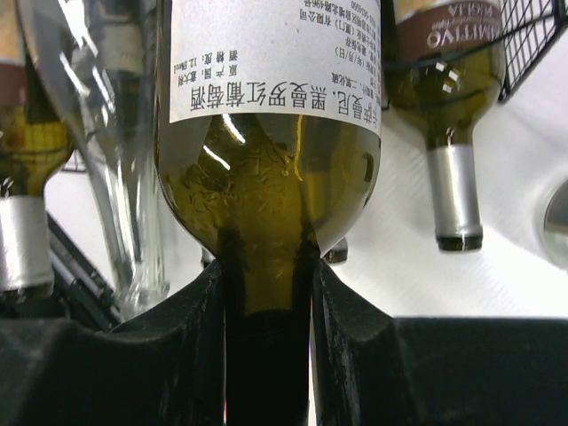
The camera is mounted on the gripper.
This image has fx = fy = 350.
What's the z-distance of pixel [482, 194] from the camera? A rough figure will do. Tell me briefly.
Looks like 27 cm.

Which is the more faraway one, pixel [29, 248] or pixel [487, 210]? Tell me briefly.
Pixel [487, 210] is more distant.

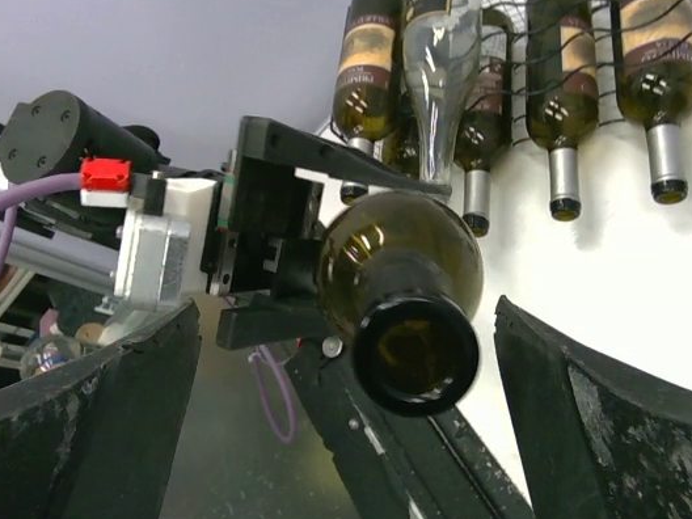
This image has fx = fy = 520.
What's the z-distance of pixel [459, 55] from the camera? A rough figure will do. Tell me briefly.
Looks like 49 cm.

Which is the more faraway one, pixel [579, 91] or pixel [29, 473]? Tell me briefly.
Pixel [579, 91] is more distant.

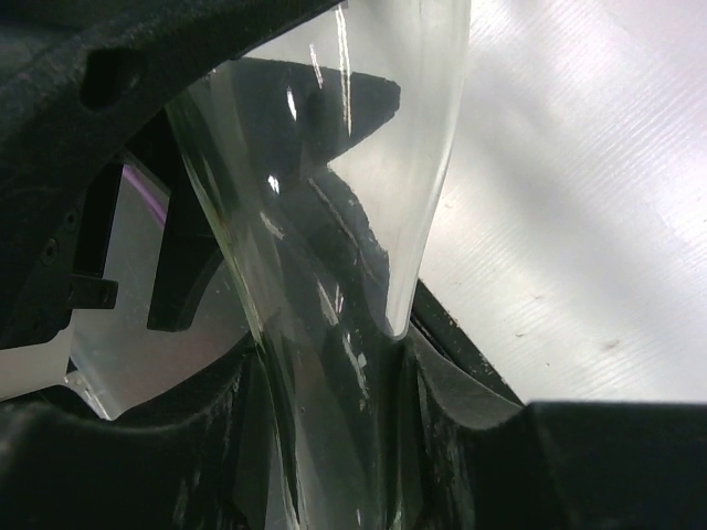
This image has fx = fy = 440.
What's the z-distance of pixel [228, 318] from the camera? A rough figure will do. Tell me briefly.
Looks like 51 cm.

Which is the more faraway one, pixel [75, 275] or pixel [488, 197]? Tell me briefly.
Pixel [488, 197] is more distant.

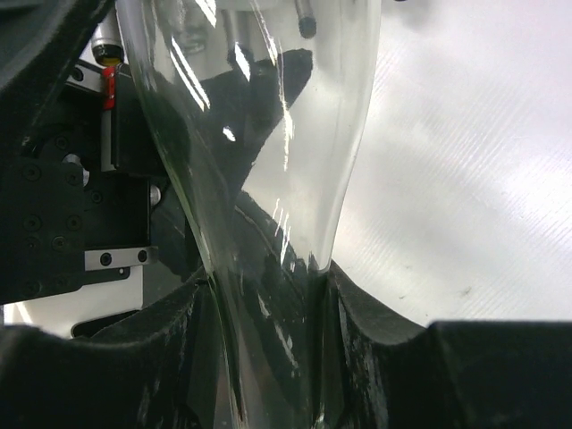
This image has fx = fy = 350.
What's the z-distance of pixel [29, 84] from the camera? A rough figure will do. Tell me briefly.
Looks like 8 cm.

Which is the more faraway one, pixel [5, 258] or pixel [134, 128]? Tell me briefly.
Pixel [134, 128] is more distant.

